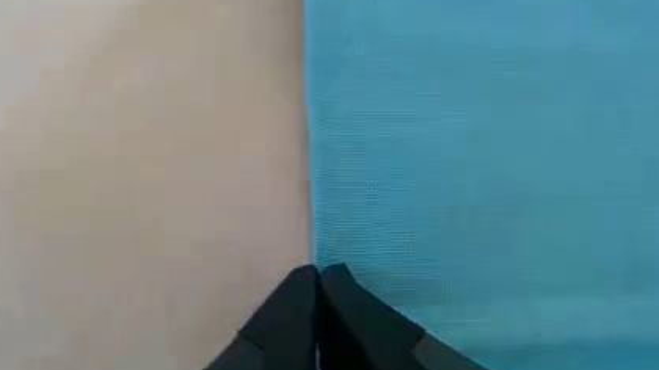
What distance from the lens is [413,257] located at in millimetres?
112

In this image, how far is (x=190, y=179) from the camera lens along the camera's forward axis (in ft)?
0.340

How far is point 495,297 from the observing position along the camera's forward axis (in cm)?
11.3

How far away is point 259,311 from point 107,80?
6.4 centimetres

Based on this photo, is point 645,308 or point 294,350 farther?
point 645,308

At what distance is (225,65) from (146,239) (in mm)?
42

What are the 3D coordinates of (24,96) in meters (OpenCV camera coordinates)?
(-0.068, -0.020, 0.106)

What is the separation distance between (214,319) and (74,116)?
5.4 centimetres

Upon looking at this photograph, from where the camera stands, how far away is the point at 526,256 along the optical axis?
0.116 metres

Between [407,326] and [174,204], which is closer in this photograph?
[407,326]

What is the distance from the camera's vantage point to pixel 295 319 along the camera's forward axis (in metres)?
0.078

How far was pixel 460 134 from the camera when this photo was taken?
0.121 metres

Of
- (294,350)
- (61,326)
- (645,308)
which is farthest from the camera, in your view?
(645,308)

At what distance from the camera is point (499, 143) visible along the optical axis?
0.398 feet

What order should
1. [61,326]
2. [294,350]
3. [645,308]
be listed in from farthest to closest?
[645,308] → [61,326] → [294,350]

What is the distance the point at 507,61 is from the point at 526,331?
0.201ft

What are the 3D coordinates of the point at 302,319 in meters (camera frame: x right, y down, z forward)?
(-0.004, 0.021, 0.079)

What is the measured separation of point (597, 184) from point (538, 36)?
1.45 inches

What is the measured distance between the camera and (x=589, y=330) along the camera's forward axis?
11.3cm

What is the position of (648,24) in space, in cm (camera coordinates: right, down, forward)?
(7.5, -3.8, 13.2)

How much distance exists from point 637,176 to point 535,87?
0.030 metres

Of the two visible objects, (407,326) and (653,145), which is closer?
(407,326)

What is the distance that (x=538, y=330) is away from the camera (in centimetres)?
11.2
